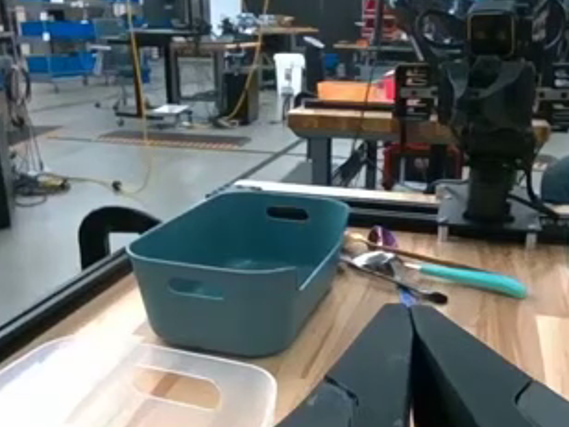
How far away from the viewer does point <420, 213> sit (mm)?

roughly 808 mm

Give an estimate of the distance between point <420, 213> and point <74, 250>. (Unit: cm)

roughly 262.6 cm

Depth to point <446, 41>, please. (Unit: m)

roughly 0.625 m

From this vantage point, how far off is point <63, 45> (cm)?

roughly 564.0 cm

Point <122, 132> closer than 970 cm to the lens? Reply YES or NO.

YES

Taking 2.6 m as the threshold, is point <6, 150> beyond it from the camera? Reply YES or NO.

YES

